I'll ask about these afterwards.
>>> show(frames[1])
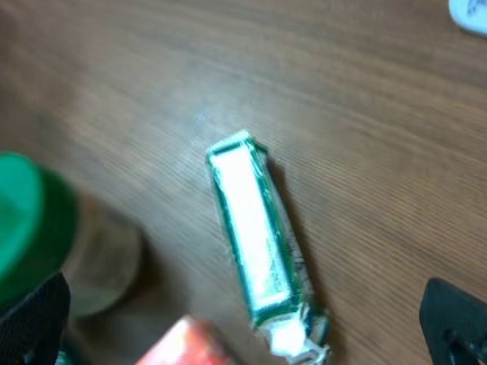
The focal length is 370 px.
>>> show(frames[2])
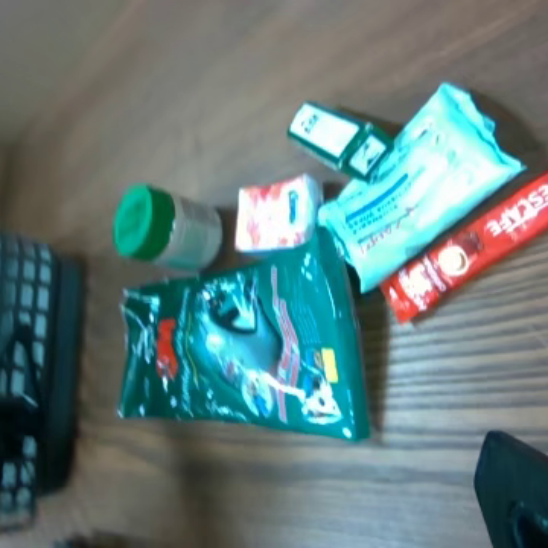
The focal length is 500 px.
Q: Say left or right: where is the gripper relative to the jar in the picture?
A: Right
